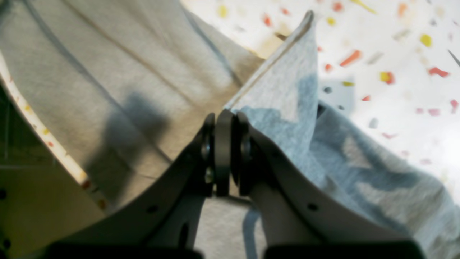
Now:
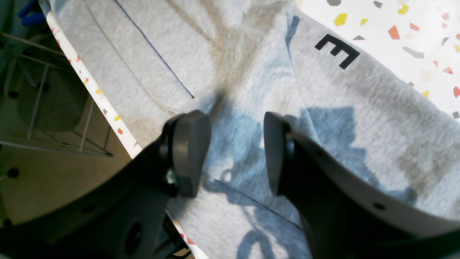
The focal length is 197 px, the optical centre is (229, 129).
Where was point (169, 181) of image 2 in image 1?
on the gripper
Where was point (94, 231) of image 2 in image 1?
on the gripper
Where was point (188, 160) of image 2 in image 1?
on the gripper
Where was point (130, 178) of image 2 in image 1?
on the gripper
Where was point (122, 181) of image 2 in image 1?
on the gripper
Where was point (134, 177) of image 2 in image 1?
on the gripper
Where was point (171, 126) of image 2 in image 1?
on the gripper
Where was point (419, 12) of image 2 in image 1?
out of view
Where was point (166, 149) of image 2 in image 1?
on the gripper
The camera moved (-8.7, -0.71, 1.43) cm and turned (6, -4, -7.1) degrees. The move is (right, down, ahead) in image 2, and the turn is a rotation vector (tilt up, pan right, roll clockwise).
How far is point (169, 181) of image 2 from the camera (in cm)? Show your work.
In image 1: it moves with the camera, so can't triangulate
Estimated depth ~ 8.5 cm
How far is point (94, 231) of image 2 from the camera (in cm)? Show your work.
In image 1: it moves with the camera, so can't triangulate
Estimated depth ~ 5.0 cm
